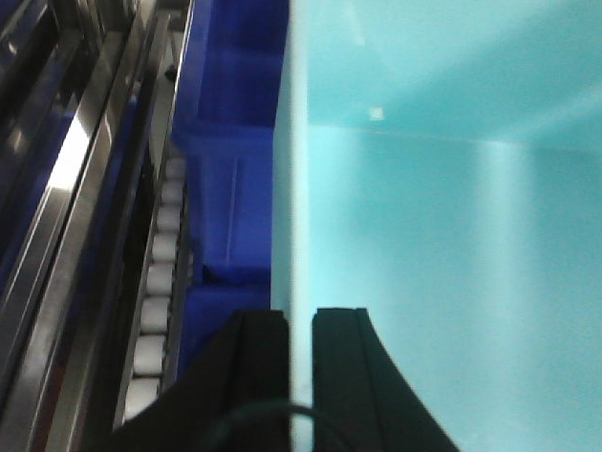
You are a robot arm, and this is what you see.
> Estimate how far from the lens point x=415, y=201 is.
about 9.2 inches
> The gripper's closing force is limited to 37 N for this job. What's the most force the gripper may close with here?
37 N
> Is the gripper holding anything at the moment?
No, it doesn't appear to be holding anything.
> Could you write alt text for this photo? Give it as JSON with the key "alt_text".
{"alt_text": "Close view over the edge of a pale turquoise container, with dark blue plastic, metal rails and a row of white rollers to the left, and black gripper fingers at the bottom."}
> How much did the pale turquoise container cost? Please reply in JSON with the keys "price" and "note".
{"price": null, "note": "The photo can't show what the container cost."}
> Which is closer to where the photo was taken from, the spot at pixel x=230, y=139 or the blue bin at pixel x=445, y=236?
the blue bin
